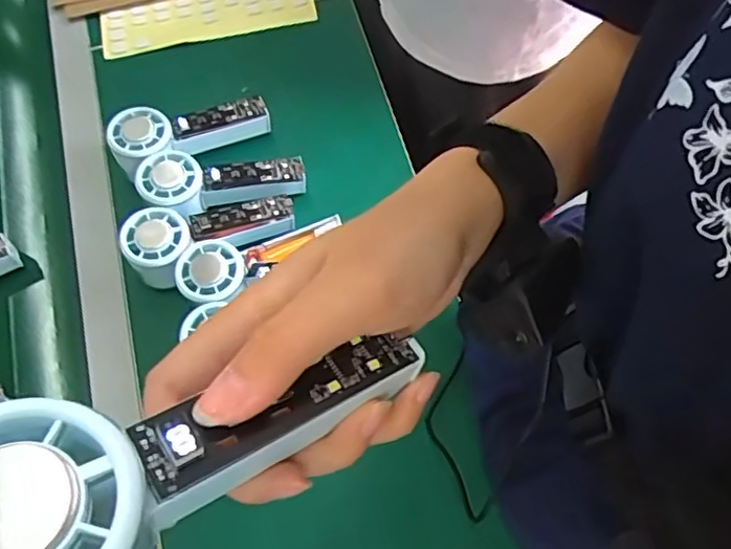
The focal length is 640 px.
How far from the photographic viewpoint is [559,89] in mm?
291

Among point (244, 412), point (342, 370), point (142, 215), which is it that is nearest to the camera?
point (244, 412)

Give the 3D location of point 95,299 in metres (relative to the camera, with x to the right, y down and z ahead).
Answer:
(-0.317, 0.029, 0.748)

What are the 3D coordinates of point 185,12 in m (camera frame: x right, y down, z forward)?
(-0.197, -0.288, 0.698)

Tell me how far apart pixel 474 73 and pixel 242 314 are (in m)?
0.528

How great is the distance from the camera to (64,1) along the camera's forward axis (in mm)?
694

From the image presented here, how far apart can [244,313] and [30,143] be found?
0.537 meters

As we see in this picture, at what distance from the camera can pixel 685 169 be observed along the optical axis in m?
0.193

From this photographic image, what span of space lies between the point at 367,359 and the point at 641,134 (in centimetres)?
12.5

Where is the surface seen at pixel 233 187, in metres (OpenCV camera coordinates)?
(-0.120, -0.079, 0.577)

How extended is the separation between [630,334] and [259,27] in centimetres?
57.3

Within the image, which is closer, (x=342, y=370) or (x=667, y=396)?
(x=342, y=370)

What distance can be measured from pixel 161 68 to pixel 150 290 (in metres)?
0.270

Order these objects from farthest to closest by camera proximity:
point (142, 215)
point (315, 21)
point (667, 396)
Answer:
point (315, 21) > point (142, 215) > point (667, 396)

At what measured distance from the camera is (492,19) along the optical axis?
1.917 feet

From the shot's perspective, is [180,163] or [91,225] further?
[91,225]

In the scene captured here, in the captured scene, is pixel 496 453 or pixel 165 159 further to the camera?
pixel 165 159

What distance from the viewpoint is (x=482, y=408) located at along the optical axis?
0.401 meters

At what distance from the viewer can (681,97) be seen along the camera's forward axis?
19.9 cm

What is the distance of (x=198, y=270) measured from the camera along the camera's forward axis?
52.4 cm

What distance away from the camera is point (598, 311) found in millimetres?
278

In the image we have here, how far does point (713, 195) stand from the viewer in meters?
0.187

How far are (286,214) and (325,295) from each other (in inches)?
15.72
